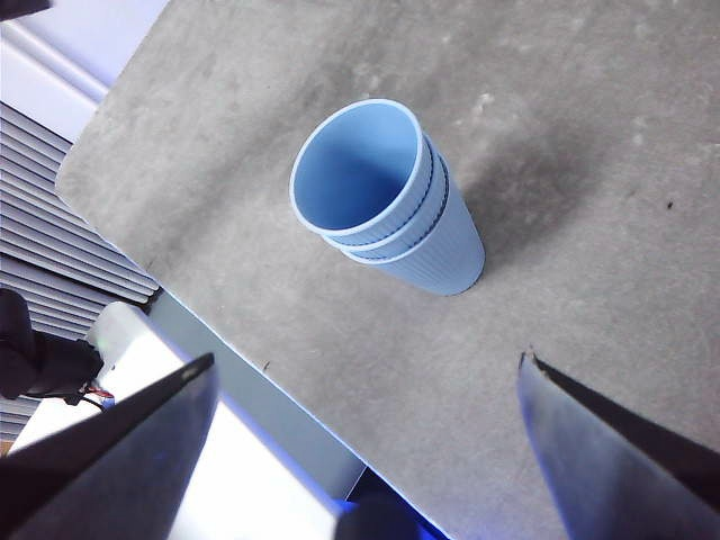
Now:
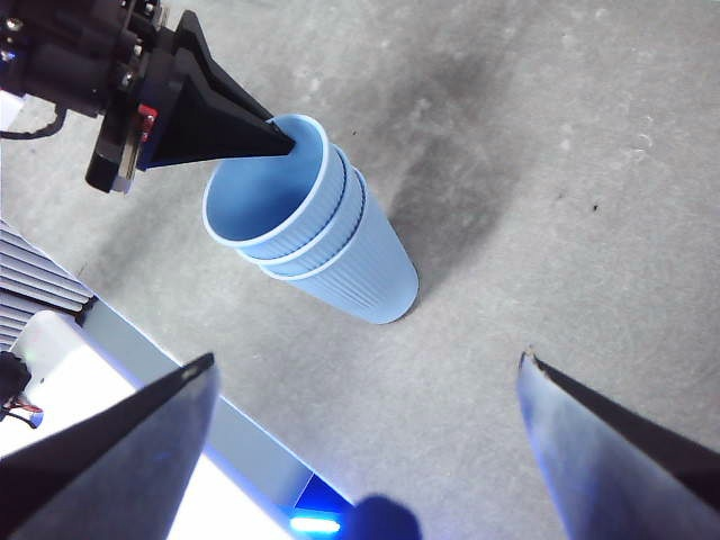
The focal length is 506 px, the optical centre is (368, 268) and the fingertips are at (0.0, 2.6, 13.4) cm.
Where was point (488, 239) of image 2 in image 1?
[553, 237]
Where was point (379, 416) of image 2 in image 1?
[436, 415]
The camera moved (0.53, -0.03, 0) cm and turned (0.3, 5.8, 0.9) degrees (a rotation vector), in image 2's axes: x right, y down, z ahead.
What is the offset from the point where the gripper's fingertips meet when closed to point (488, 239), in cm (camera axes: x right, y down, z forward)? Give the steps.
Same point in image 1: (553, 237)
Lens distortion: small
Corrected for the turn = (553, 237) rotated by (-0.3, -5.8, -0.9) degrees = (496, 238)
Parallax in x = 496 − 488 = 8 px, too small to triangulate
Depth by eye ≈ 36.7 cm
Right of the camera = (x − centre x) × depth ÷ focal length = (488 − 368) × 36.7 ÷ 506 = 8.7 cm
Down from the camera = (y − centre y) × depth ÷ focal length = (239 − 268) × 36.7 ÷ 506 = -2.1 cm
From the fingertips = (right, down, depth) − fingertips = (8.7, -2.1, 36.7) − (0.0, 2.6, 13.4) = (8.7, -4.7, 23.3) cm
If I closed now, would that point be between the fingertips? no
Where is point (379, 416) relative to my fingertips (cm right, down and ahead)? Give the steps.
Same point in image 1: (436, 415)
Lens distortion: small
Corrected for the turn = (436, 415) rotated by (-0.3, -5.8, -0.9) degrees = (387, 416)
Parallax in x = 387 − 379 = 8 px, too small to triangulate
Depth by eye ≈ 35.6 cm
Right of the camera = (x − centre x) × depth ÷ focal length = (379 − 368) × 35.6 ÷ 506 = 0.8 cm
Down from the camera = (y − centre y) × depth ÷ focal length = (416 − 268) × 35.6 ÷ 506 = 10.4 cm
From the fingertips = (right, down, depth) − fingertips = (0.8, 10.4, 35.6) − (0.0, 2.6, 13.4) = (0.8, 7.8, 22.2) cm
If I closed now, would that point be between the fingertips? no
